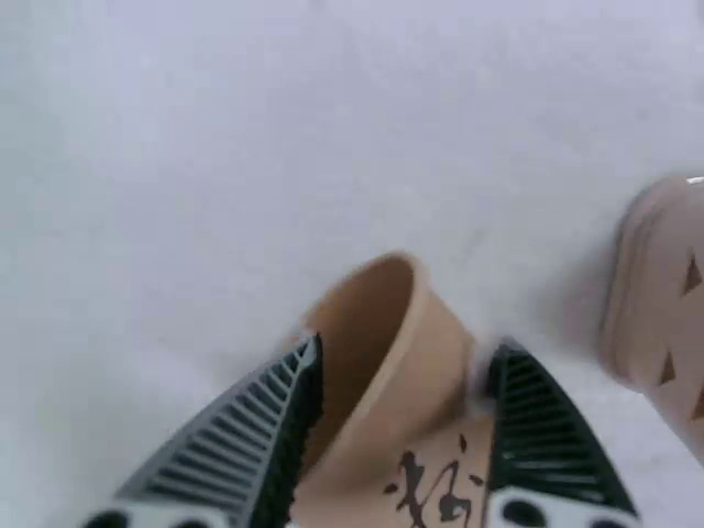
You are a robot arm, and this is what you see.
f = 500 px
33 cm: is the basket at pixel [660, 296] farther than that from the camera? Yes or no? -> No.
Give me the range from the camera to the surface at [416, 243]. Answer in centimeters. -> Around 15.7 cm.
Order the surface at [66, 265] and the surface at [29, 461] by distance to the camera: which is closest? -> The surface at [66, 265] is in front.
